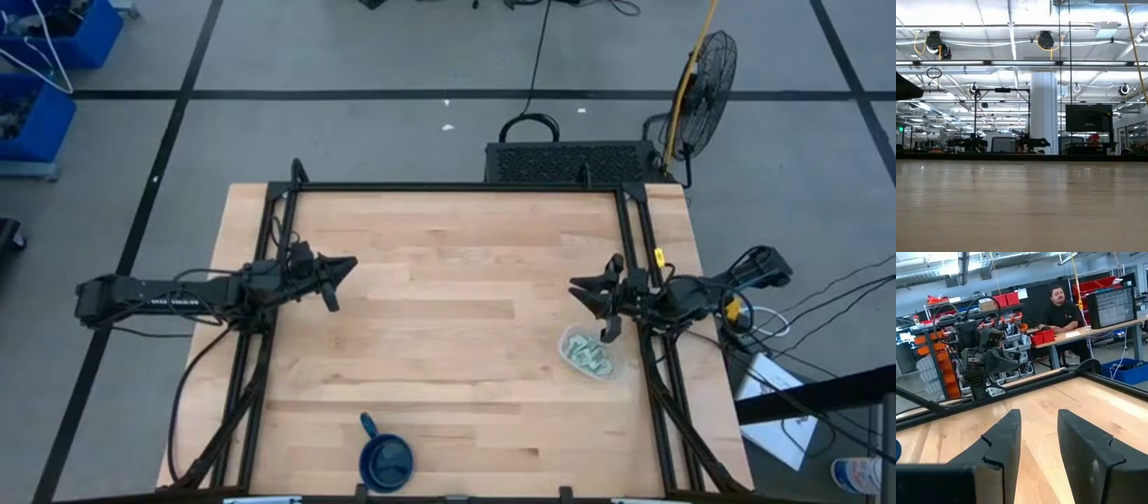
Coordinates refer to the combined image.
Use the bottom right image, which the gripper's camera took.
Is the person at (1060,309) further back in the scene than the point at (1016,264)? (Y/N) N
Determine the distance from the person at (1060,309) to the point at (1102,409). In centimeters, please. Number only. 227.8
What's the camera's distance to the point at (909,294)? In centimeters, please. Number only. 515.8
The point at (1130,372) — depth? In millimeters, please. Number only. 2773
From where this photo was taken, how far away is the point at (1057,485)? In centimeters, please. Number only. 34.5
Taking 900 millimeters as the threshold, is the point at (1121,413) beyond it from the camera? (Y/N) N
